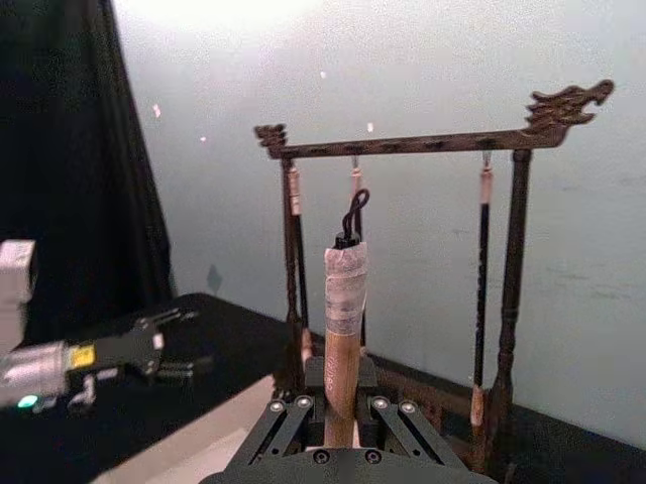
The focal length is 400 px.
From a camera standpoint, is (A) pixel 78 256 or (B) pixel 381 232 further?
(A) pixel 78 256

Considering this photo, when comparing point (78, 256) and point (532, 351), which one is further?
point (78, 256)

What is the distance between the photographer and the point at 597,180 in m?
0.40

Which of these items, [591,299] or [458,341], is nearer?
[591,299]

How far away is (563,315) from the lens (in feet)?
1.48

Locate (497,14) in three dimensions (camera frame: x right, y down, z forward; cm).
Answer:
(19.0, -24.6, 42.5)

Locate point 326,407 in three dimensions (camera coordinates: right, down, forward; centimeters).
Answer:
(0.2, 6.0, 14.3)

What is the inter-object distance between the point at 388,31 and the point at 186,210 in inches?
25.81

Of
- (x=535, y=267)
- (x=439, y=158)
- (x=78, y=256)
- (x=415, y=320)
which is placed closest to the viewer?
(x=535, y=267)

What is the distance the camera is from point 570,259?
17.07 inches

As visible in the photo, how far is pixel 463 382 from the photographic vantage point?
56.0 cm

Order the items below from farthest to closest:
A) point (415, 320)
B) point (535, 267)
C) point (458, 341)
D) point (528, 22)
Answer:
point (415, 320) → point (458, 341) → point (535, 267) → point (528, 22)

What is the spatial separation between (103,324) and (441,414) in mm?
783

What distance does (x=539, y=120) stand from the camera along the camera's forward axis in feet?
0.88

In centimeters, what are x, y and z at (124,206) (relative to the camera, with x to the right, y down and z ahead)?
(-50.4, -9.3, 101.7)

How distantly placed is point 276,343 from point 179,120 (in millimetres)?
550

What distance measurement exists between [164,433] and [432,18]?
24.18 inches

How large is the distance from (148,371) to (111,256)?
69.6cm

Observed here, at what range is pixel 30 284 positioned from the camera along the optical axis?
1.148ft

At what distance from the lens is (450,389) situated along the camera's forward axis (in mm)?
556

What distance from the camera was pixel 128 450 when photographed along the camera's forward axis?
1.582 feet

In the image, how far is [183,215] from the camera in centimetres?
99.2

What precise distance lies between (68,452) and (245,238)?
0.47 meters
